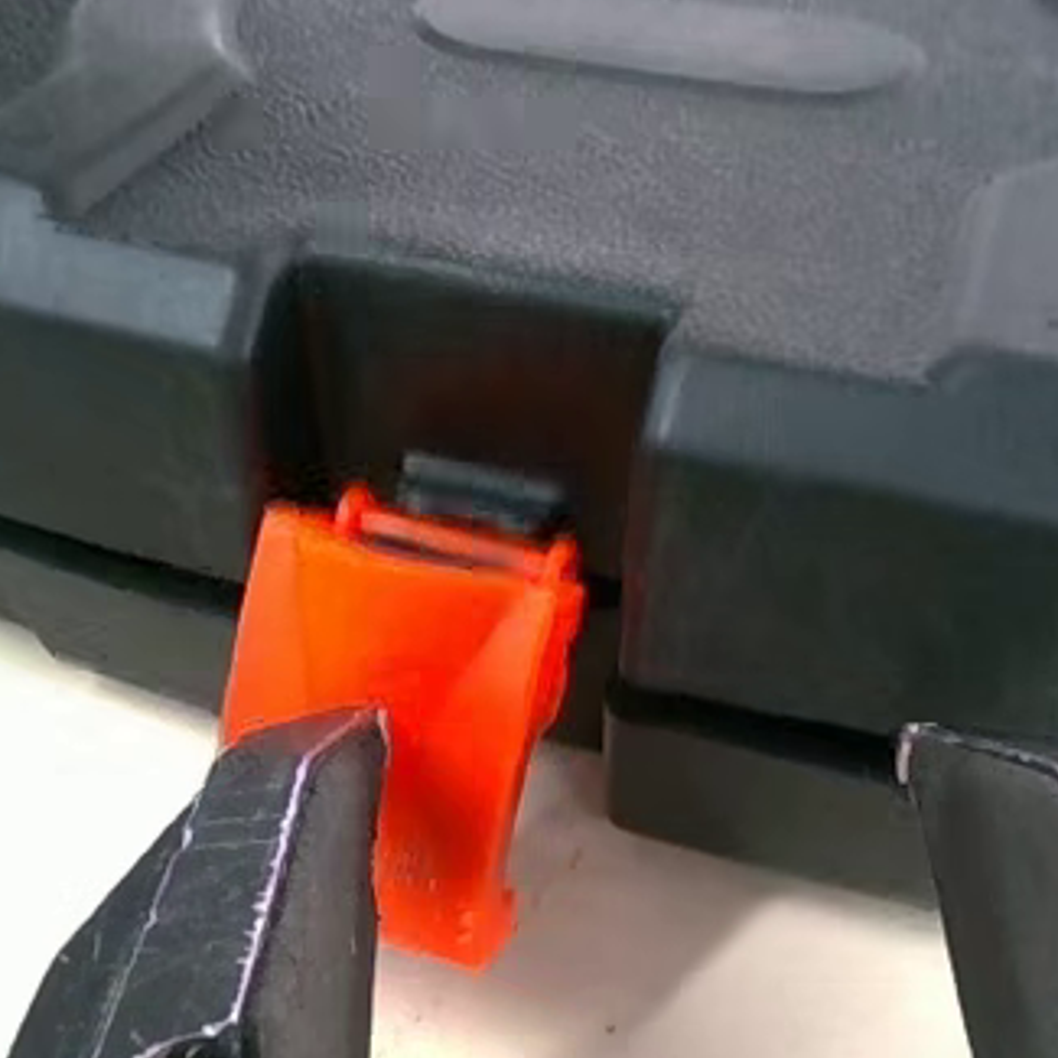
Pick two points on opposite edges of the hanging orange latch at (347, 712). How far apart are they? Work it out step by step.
Physical size ≈ 3.0 cm
Opposite edges: (225, 684), (533, 755)
Size in the image = sqrt((533 - 225)^2 + (755 - 684)^2) = 316 px
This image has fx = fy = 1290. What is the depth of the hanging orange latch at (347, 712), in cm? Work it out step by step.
Distance from the camera = focal length * physical size / size in the image = 1290 * 3.0 / 316 = 12.2 cm
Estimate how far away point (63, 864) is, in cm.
14.5
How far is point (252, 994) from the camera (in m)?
0.064
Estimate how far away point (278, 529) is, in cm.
11.1
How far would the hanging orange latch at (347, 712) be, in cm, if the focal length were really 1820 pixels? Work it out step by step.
Distance from the camera = focal length * physical size / size in the image = 1820 * 3.0 / 316 = 17.3 cm
